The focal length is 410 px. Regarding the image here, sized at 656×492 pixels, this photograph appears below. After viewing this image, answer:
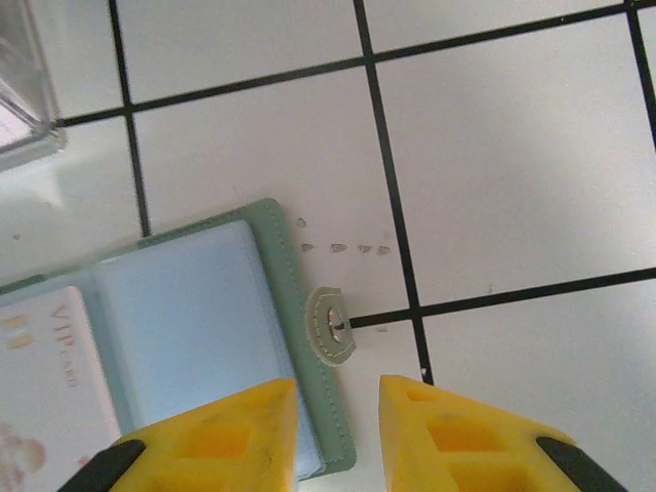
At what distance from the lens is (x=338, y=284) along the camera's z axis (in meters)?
0.156

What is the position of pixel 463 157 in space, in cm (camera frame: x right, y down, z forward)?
(5.2, -3.5, 15.4)

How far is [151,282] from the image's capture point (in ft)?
0.493

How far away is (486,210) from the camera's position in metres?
0.153

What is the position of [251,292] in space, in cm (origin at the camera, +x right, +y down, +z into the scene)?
(-2.9, 1.6, 15.4)

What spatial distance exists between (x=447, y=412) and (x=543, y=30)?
15.3cm

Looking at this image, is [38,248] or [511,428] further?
[38,248]

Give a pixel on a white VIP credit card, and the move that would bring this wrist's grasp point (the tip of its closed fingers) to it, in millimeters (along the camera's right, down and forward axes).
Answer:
(41, 369), offset (-111, 11, 59)

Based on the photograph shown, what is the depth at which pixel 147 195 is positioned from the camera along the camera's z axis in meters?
0.163

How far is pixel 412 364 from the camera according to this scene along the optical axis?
15.3 cm

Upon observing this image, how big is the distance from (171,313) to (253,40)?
11.2 cm

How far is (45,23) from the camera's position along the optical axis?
169 mm

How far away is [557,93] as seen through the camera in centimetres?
15.3

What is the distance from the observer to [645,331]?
14.7cm

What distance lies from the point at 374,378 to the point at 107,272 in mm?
109

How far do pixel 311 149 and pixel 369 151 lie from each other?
0.023m

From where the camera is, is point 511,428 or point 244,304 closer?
point 511,428
